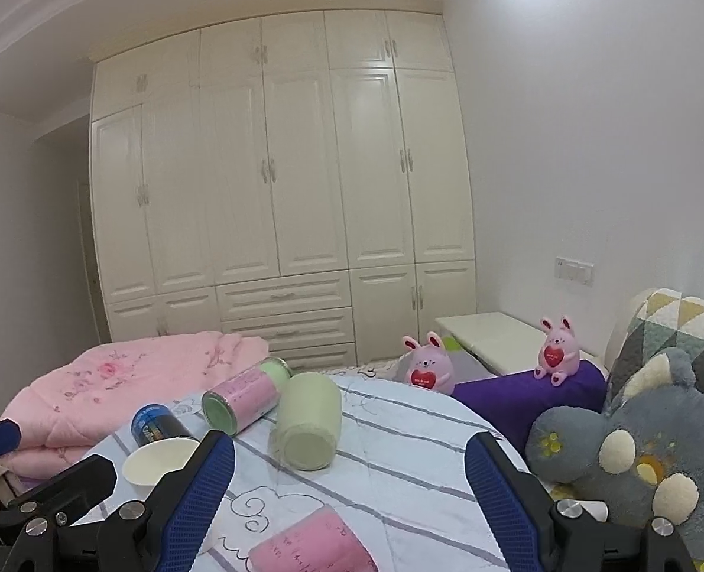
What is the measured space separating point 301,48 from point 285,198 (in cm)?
100.3

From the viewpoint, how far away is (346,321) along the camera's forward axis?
2161 mm

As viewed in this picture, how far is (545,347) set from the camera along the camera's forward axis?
820mm

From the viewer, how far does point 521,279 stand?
66.26 inches

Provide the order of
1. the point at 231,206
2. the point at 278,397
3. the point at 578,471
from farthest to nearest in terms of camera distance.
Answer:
1. the point at 231,206
2. the point at 578,471
3. the point at 278,397

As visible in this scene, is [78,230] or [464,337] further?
[78,230]

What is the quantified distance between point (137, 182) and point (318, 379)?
2105 millimetres

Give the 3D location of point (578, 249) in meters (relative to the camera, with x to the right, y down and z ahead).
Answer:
(0.871, -0.172, 1.218)

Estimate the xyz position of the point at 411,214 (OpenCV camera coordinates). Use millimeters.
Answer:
(348, -429, 2133)

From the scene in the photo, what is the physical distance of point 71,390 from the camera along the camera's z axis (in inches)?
35.56

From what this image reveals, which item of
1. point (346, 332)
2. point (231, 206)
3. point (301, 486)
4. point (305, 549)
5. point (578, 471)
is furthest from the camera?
point (346, 332)

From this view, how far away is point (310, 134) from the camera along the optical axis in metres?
2.002

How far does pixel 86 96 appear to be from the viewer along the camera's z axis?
2.280 m

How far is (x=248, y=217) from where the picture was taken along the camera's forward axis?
2029 millimetres

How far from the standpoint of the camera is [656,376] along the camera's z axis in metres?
0.543

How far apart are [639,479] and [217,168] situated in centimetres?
225.9

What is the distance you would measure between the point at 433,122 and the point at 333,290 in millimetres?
1219

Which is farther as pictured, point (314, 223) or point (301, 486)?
point (314, 223)

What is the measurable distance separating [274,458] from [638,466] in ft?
2.117

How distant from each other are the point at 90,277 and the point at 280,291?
93.75 inches

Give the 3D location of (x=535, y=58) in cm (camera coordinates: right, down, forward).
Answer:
(78.9, -103.7, 123.0)

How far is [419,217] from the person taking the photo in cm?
213.9

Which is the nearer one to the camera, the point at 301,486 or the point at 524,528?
the point at 524,528
